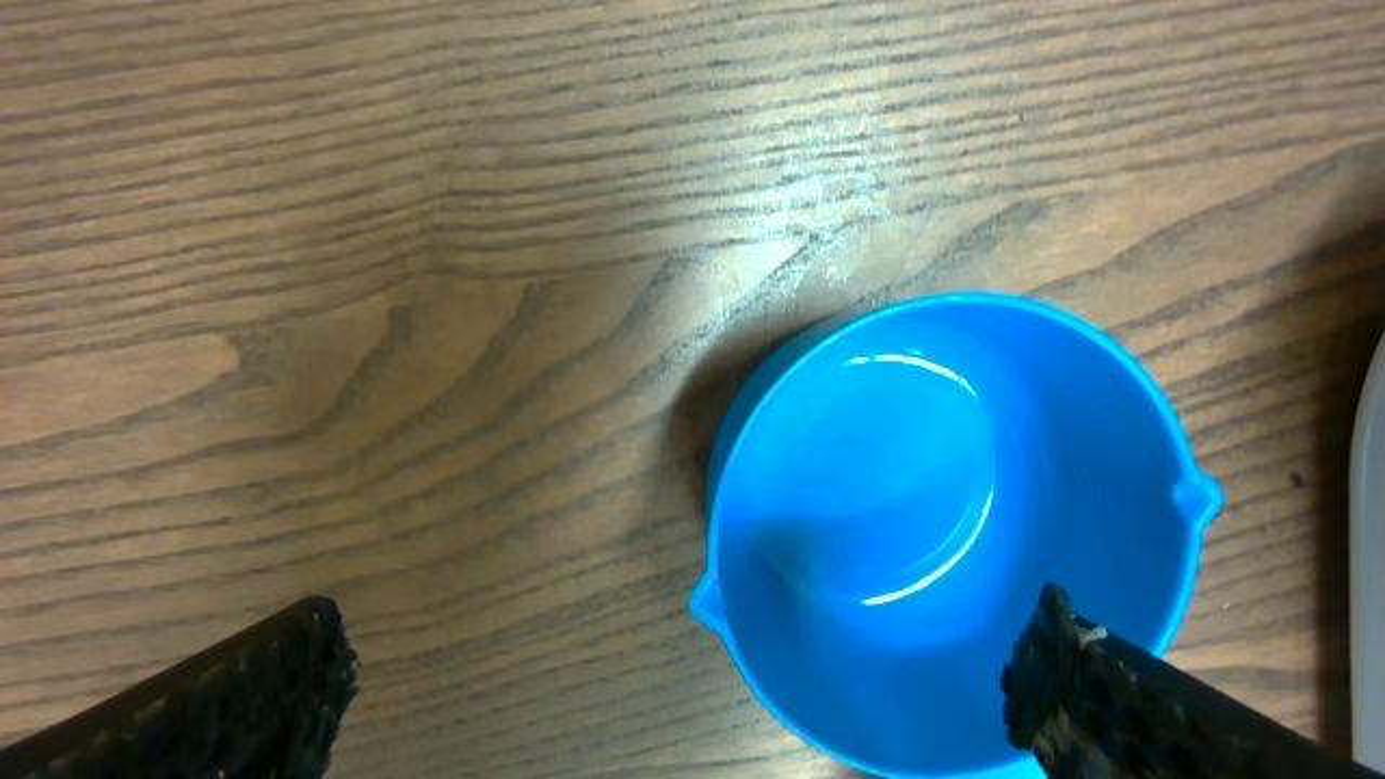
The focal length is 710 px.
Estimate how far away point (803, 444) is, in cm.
16.1
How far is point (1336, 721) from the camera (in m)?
0.182
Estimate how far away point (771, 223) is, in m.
0.158
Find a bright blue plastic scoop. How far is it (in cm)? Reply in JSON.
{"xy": [955, 466], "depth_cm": 16.4}
